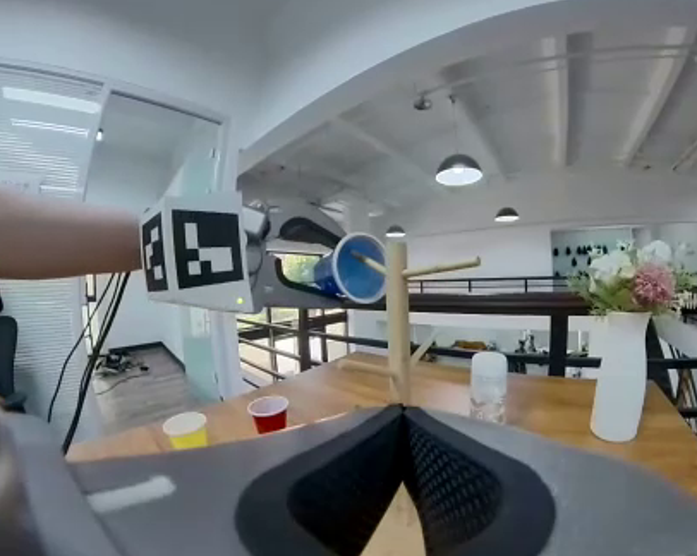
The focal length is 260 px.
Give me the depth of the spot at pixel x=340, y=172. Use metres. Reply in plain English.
I'd say 5.00 m.

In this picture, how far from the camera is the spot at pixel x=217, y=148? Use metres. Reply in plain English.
Close to 1.82 m.

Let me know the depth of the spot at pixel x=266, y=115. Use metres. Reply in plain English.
Approximately 1.76 m.

